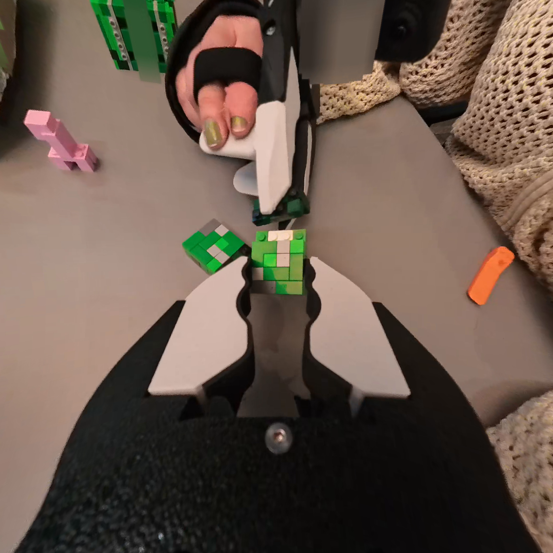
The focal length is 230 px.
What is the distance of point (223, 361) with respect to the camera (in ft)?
0.23

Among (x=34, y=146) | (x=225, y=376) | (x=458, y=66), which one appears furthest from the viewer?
(x=458, y=66)

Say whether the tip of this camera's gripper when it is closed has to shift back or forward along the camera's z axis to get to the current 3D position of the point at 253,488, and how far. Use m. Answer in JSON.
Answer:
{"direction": "back", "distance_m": 0.101}

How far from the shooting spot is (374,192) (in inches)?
9.48

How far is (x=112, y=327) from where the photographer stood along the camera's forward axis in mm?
154

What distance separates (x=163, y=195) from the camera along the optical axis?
19.7 centimetres

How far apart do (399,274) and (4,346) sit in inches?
11.30

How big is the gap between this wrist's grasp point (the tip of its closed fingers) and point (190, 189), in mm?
117

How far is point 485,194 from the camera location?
249 millimetres

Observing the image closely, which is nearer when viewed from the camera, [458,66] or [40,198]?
[40,198]

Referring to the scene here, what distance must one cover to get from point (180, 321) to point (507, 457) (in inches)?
8.92

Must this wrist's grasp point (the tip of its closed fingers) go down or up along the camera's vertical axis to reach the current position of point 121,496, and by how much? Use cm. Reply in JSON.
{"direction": "down", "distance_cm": 4.9}

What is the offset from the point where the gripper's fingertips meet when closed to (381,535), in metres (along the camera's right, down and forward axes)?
(0.016, 0.052, -0.106)

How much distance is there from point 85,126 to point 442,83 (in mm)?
396

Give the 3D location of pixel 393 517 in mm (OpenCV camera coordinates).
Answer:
(20, 41, 40)

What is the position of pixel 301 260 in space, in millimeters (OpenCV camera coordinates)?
(14, -9, 132)

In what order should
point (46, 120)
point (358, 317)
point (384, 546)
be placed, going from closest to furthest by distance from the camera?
point (384, 546) < point (358, 317) < point (46, 120)

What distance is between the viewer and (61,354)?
143mm

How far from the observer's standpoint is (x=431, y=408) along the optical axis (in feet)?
0.19

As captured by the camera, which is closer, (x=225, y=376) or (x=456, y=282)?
(x=225, y=376)

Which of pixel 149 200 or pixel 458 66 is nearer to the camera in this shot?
pixel 149 200

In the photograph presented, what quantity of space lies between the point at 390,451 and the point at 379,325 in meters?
0.04

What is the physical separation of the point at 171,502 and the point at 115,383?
0.04 meters

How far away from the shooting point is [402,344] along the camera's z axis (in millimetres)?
76

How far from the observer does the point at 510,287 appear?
226 mm

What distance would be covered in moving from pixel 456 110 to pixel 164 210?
1.401 ft

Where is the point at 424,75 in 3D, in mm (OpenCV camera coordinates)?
(178, -242, 279)
